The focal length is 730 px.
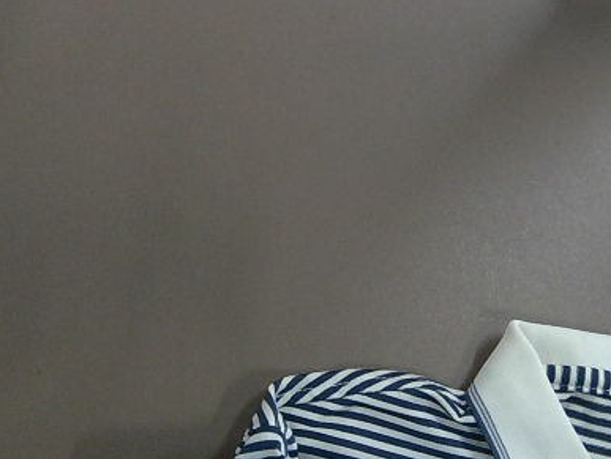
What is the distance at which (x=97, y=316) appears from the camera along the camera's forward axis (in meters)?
0.307

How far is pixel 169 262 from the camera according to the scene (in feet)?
1.051

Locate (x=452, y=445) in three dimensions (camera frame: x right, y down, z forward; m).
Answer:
(0.062, 0.091, 0.307)

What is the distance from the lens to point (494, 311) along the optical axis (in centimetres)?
34.1

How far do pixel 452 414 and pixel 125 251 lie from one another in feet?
0.510

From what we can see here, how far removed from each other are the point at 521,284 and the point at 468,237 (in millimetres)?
34

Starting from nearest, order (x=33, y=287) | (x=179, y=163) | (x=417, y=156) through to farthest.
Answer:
(x=33, y=287) < (x=179, y=163) < (x=417, y=156)

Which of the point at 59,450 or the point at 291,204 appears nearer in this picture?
the point at 59,450

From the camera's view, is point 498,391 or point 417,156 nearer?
point 498,391

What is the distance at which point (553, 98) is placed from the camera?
39.2 centimetres

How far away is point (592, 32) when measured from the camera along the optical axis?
0.414 meters

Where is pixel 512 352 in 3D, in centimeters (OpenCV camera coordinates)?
(9.2, 5.5, 32.2)

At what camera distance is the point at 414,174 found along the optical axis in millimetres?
359

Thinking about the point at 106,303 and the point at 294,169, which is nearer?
the point at 106,303

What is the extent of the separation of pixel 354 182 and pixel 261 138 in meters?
0.049

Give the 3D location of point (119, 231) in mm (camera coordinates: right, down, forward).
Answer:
(-80, 1, 321)

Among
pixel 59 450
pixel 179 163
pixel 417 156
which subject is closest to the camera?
pixel 59 450

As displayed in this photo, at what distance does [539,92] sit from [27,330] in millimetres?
279

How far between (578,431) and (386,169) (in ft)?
0.489

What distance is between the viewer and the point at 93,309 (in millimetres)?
307

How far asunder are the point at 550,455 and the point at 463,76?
0.637 feet

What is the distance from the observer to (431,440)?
1.006ft

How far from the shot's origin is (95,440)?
289 millimetres
